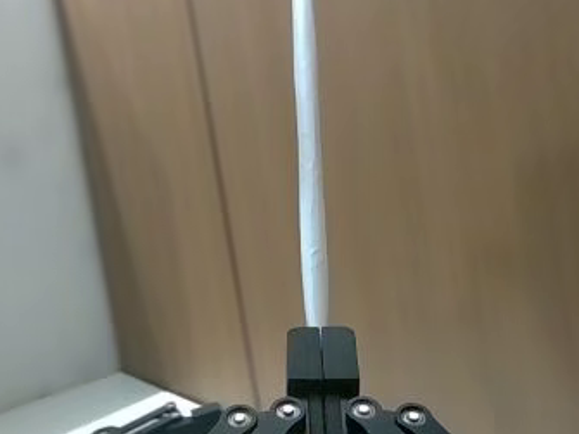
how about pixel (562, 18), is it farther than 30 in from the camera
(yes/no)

No

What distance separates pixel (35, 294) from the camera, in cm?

94.7 cm

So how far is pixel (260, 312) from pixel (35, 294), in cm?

38.7 cm

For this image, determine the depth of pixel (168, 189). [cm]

82.5 cm

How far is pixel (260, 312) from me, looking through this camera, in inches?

28.9 in

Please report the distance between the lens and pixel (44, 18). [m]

0.949 m

